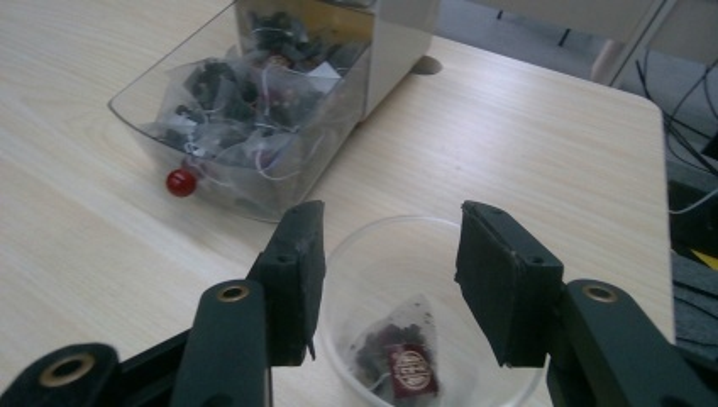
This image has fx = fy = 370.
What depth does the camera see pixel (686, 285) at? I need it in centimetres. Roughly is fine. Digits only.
110
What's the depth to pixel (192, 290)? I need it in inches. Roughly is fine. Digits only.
8
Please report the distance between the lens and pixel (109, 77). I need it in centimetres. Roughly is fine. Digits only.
35
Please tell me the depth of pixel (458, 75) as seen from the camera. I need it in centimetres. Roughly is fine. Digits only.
40
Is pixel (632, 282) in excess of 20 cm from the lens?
yes
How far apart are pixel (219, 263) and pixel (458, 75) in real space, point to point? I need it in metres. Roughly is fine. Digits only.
0.32
